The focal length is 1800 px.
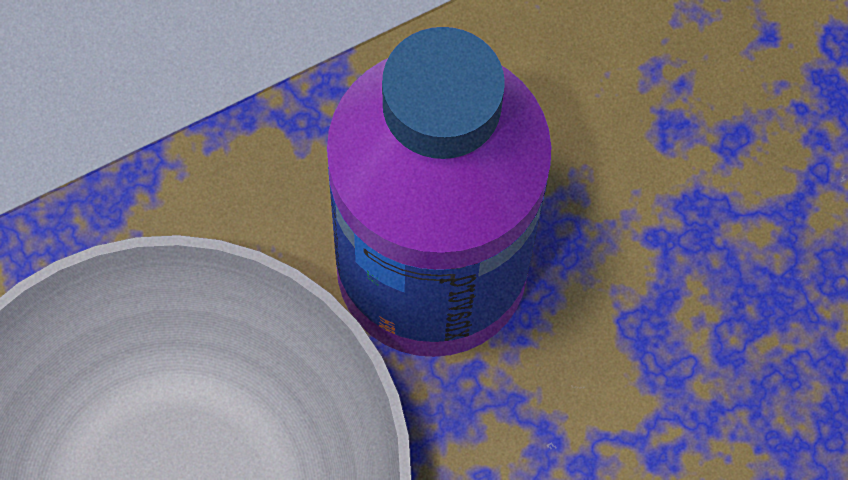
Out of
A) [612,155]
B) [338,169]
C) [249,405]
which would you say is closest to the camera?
[338,169]

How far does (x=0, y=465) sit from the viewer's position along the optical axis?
0.523 meters

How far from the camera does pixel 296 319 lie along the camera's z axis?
52.8 centimetres

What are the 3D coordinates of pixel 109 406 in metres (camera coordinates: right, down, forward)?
(-0.094, 0.050, 0.539)

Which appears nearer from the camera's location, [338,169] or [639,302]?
[338,169]

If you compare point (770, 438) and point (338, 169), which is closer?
point (338, 169)

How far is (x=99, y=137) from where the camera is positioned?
58.30 inches

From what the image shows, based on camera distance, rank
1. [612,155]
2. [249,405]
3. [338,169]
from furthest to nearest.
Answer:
1. [612,155]
2. [249,405]
3. [338,169]

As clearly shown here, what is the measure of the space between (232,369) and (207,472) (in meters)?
0.032

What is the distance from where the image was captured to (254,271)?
0.524 metres

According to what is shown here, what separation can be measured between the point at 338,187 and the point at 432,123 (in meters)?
0.046

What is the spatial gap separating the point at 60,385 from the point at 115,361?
0.018 m

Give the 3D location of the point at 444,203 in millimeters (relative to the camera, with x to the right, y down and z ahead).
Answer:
(5, -9, 458)

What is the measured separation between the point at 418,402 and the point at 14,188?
98.0 centimetres

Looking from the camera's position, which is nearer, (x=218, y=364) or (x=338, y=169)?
(x=338, y=169)

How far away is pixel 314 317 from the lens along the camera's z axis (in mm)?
523

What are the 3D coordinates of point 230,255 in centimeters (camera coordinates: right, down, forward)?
(-5.6, 0.4, 52.1)

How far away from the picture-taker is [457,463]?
0.539 metres

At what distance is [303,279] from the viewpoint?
51.8cm

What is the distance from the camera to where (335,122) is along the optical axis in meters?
0.477

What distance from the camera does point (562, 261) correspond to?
22.17 inches

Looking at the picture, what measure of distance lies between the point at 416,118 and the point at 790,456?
0.180 meters

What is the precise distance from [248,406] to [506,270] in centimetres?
9.5
